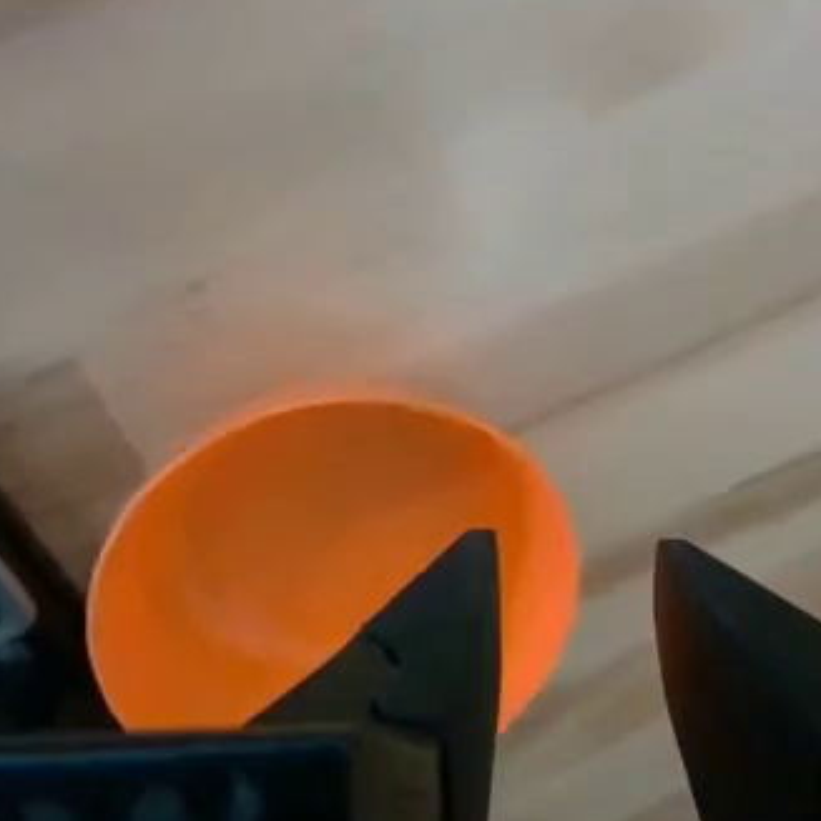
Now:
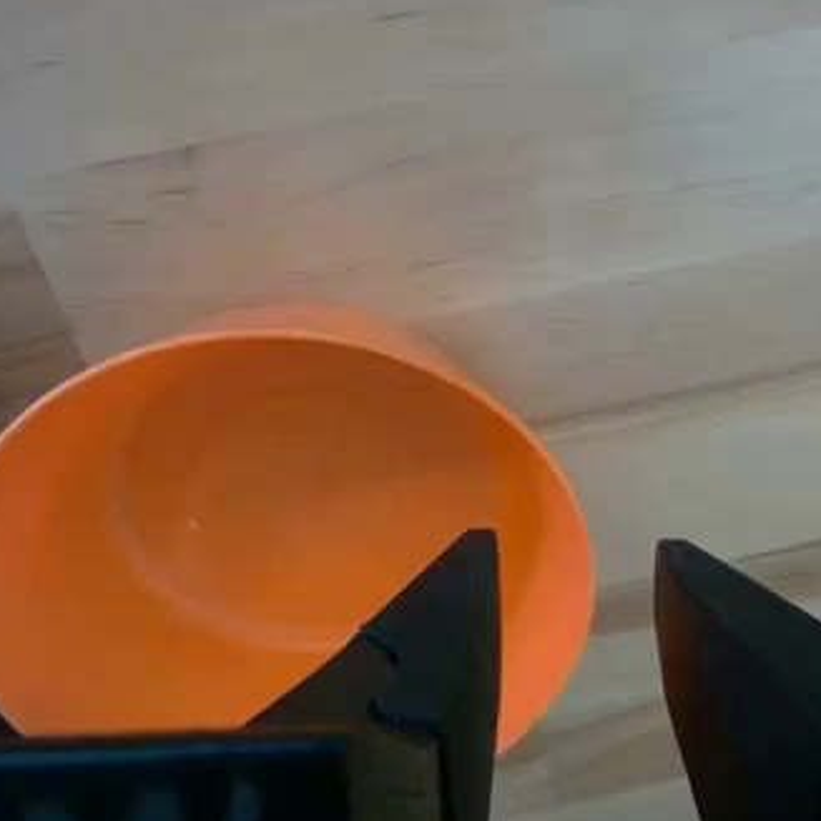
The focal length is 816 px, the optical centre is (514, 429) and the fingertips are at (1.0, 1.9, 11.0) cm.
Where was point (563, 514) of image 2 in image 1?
[548, 501]
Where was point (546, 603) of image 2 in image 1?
[541, 584]
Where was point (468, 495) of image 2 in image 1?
[466, 499]
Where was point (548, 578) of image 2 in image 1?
[541, 560]
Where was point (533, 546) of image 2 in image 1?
[525, 534]
